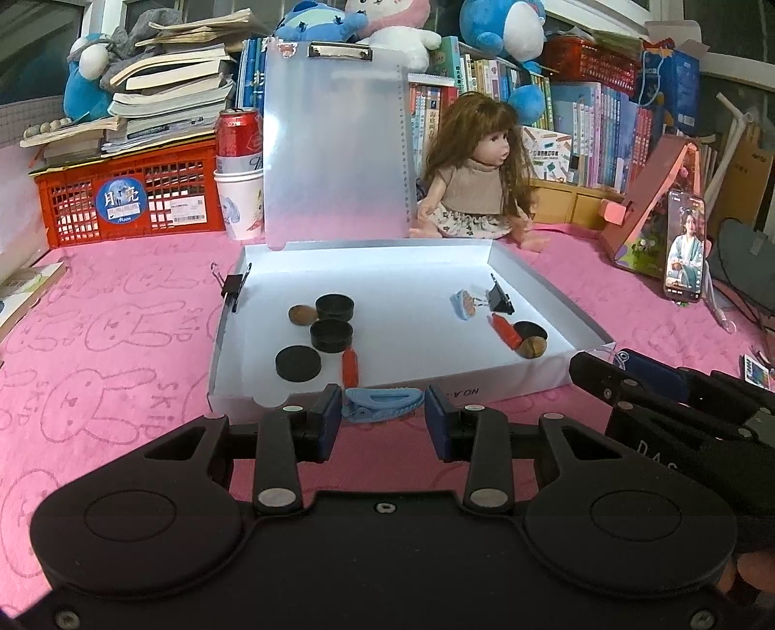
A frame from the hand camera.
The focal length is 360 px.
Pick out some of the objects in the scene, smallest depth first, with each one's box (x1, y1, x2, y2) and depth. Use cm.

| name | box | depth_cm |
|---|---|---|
| black round cap | [275, 346, 321, 382] | 25.4 |
| red plastic piece | [342, 347, 359, 389] | 25.4 |
| brown round object | [517, 336, 547, 359] | 27.8 |
| black round cap | [310, 319, 353, 353] | 27.9 |
| black binder clip | [211, 263, 252, 313] | 28.9 |
| brown round object | [288, 305, 317, 326] | 29.7 |
| red plastic piece | [491, 314, 523, 350] | 30.7 |
| black round cap | [513, 321, 548, 340] | 31.0 |
| black round cap | [315, 294, 354, 322] | 31.7 |
| black binder clip | [487, 274, 514, 315] | 34.4 |
| red soda can | [215, 108, 263, 173] | 40.0 |
| smartphone | [663, 190, 706, 302] | 40.6 |
| white paper cup | [214, 170, 264, 241] | 44.6 |
| clear clipboard | [264, 38, 417, 249] | 48.7 |
| doll | [410, 92, 545, 252] | 50.4 |
| red plastic basket | [540, 37, 640, 97] | 54.0 |

